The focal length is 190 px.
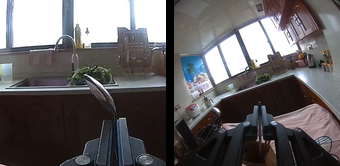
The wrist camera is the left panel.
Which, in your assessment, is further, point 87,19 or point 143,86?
point 87,19

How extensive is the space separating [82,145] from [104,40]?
3.485 ft

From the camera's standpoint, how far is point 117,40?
153.5 cm

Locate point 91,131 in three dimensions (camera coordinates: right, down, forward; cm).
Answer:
(4.8, 32.3, 121.2)

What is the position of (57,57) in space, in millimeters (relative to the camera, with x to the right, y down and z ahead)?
(-230, -225, 1670)

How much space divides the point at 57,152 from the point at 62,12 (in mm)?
1338

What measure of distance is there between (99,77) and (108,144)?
126.0 cm

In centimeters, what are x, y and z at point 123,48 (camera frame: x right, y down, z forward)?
(32.0, -27.8, 145.9)

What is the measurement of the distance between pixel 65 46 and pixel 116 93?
759 millimetres

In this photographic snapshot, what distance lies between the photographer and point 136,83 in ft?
4.01

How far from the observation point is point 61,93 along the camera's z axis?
1171mm

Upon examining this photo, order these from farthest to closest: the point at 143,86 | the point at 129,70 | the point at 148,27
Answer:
the point at 148,27
the point at 129,70
the point at 143,86

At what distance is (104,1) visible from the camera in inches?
69.91

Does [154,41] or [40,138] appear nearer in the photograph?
[40,138]

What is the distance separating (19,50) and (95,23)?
843 mm

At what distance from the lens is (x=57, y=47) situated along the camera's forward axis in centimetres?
160.2

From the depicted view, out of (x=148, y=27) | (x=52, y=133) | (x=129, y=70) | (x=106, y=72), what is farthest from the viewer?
(x=148, y=27)

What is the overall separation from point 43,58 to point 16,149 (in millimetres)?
836

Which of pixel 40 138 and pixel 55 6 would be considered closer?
pixel 40 138

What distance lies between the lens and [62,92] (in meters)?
1.17

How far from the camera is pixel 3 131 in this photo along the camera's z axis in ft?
4.12

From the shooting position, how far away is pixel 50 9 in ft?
6.01

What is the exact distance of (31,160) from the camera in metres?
1.28
